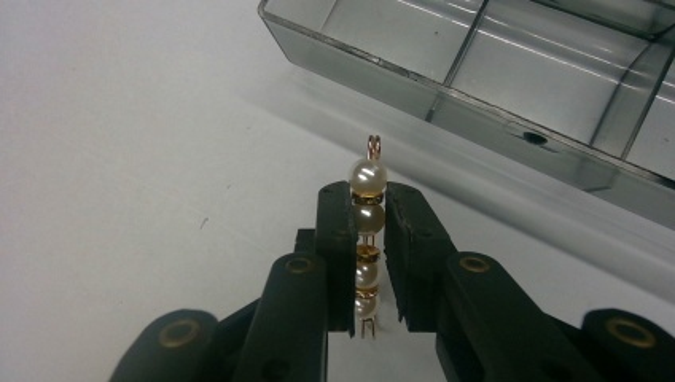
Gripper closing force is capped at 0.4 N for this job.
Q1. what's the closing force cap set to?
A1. 0.4 N

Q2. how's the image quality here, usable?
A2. It's a bit soft and grainy with dim lighting, but the main objects are still readable.

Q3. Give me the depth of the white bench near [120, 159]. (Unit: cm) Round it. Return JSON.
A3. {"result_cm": 16}

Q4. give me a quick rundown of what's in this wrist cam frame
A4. Two black gripper jaws are positioned either side of a small strand of pearl-like beads with gold-coloured metal parts and a wire loop at the top. A clear plastic tray with divided compartments sits at the upper right. Everything is on a plain white surface.

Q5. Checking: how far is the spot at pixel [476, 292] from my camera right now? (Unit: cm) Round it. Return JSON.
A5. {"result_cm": 6}

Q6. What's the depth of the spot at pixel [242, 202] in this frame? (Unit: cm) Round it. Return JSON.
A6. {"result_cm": 15}

